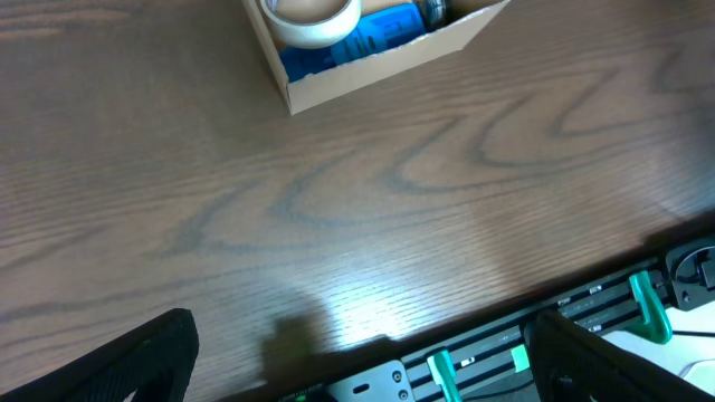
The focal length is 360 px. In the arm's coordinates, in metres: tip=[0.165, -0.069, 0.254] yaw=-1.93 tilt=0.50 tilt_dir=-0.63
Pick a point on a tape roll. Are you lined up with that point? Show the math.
Tape roll: at (314, 35)
Going straight down, the gripper lands at: (319, 244)
Offset right in the picture ≈ -0.009 m
Offset up in the picture ≈ 0.186 m
Picture right, in the arm's axes = (cos(yaw), sin(yaw)) = (cos(-1.93), sin(-1.93)) = (-0.352, -0.936)
Picture up, in the arm's axes = (-sin(yaw), cos(yaw)) = (0.936, -0.352)
Move = offset right * picture right + offset up * picture up = -0.009 * (-0.352, -0.936) + 0.186 * (0.936, -0.352) = (0.177, -0.057) m
New position = tip + move = (0.165, -0.069) + (0.177, -0.057) = (0.342, -0.126) m
Distance to move = sqrt(0.177^2 + (-0.057)^2) = 0.186 m
Lined up (within 0.02 m)? 0.186 >= 0.02, so no
